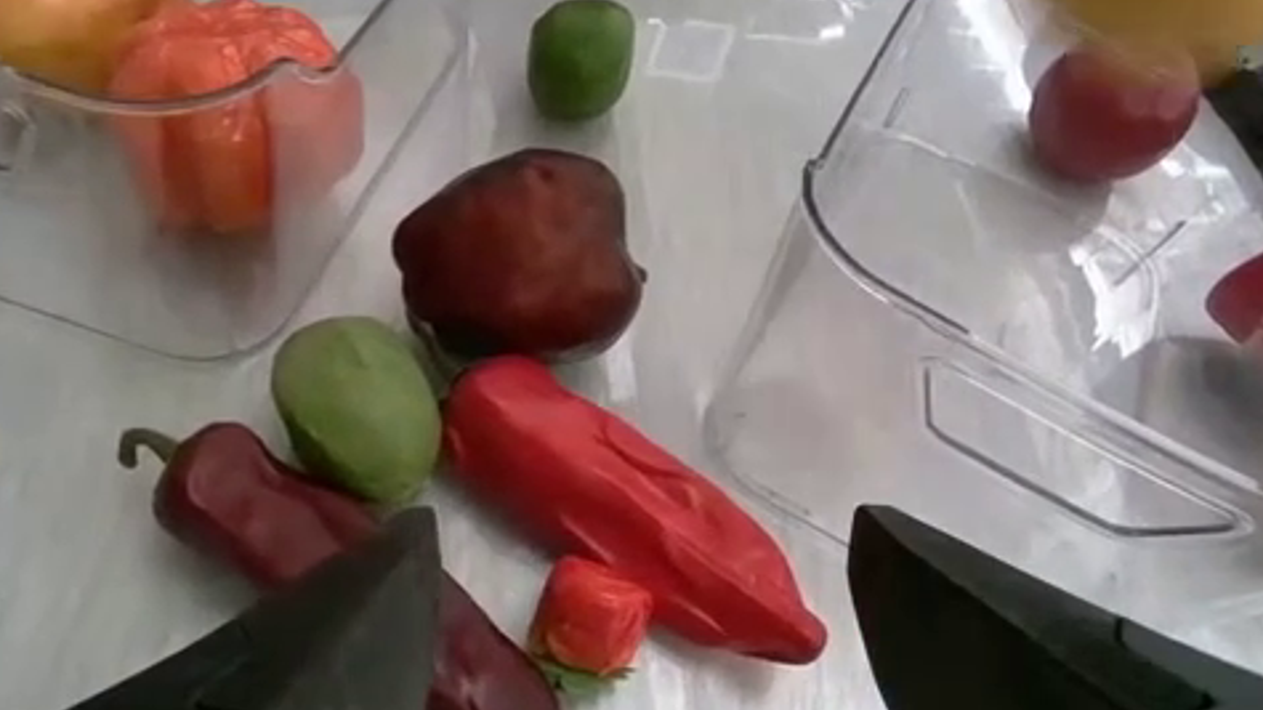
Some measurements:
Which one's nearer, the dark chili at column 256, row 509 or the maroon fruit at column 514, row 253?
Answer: The dark chili
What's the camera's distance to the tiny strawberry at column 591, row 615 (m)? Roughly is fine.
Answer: ~0.22 m
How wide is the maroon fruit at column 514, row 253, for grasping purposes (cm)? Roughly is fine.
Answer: ~7 cm
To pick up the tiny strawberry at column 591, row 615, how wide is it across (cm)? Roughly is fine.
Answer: ~3 cm
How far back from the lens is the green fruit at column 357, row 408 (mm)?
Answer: ~227 mm
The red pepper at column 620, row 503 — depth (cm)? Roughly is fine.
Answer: ~24 cm
